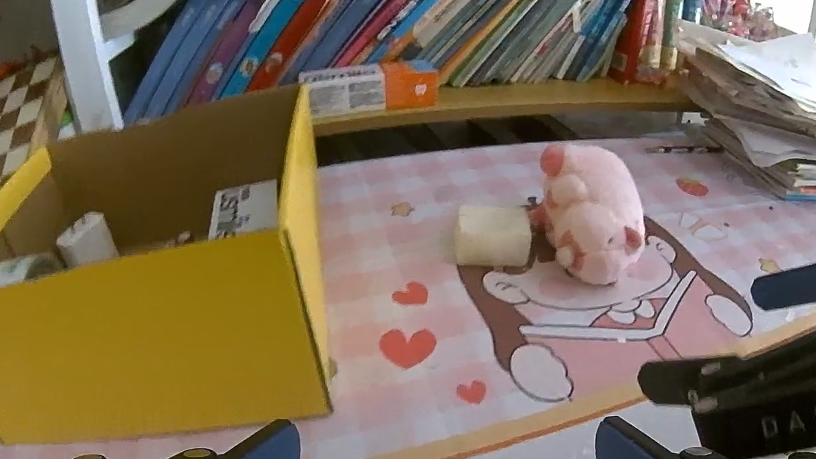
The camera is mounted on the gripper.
Input: For a two-finger grasp, how wide is the cream foam block? Use cm. Reply in plain English.
Output: The cream foam block is approximately 5.6 cm in width.
Input: Report the point-to-point distance between the pen seen at (681,150) and the pink plush pig seen at (592,213). Use cm. Reply in plain English.
Output: Between the pen and the pink plush pig, the distance is 31.9 cm.
Input: Seen from the camera, which is farther off, the yellow cardboard box or the orange-and-white carton seen at (368,85)? Reply in plain English.
Output: Seen from the camera, of the yellow cardboard box and the orange-and-white carton seen at (368,85) the further one is the orange-and-white carton.
Input: What's the distance to the small carton seen at (245,206) from the camera position? Use cm. Reply in plain English.
Output: The camera sees the small carton seen at (245,206) at a depth of 34.6 cm.
Input: Kindly provide the distance between the orange-and-white carton seen at (368,85) and the white tube seen at (87,239). Use cm. Reply in plain English.
Output: Measured point to point, the orange-and-white carton seen at (368,85) and the white tube are 31.0 cm apart.
Input: Estimate how far from the lens the cream foam block is. Use cm. Reply in plain English.
Output: The z-distance from the camera to the cream foam block is 35.2 cm.
Input: how far is the small carton seen at (245,206) from the cream foam block seen at (491,237) in real life
Use cm. Reply in plain English.
Output: The distance of the cream foam block from the small carton seen at (245,206) is about 18.4 cm.
Input: So how far away from us is the pen in this picture? Use cm. Reply in plain English.
Output: From the lens, the pen is about 54.5 cm away.
